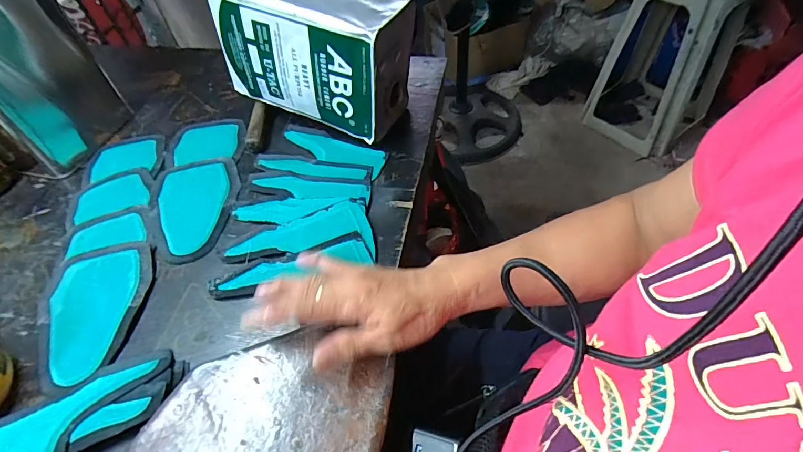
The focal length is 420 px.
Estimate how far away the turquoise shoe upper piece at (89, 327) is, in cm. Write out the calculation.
Opposite edges: (119, 245), (48, 393)
Real span ≈ 16.4 cm
Span in the image = √((119 - 48)² + (393 - 245)²) = 164 px
Depth = focal length · real span / span in the image = 420 · 16.4 / 164 = 42.0 cm
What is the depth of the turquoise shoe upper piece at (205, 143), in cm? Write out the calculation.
Opposite edges: (169, 148), (243, 138)
Real span ≈ 10.5 cm
Span in the image = √((243 - 169)² + (148 - 138)²) = 75 px
Depth = focal length · real span / span in the image = 420 · 10.5 / 75 = 58.8 cm
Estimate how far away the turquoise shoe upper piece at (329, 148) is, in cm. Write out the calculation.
Opposite edges: (283, 131), (383, 167)
Real span ≈ 14.2 cm
Span in the image = √((383 - 283)² + (167 - 131)²) = 106 px
Depth = focal length · real span / span in the image = 420 · 14.2 / 106 = 56.3 cm
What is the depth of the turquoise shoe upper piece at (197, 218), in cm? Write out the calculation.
Opposite edges: (194, 162), (194, 260)
Real span ≈ 11.8 cm
Span in the image = 260 - 162 = 98 px
Depth = focal length · real span / span in the image = 420 · 11.8 / 98 = 50.6 cm
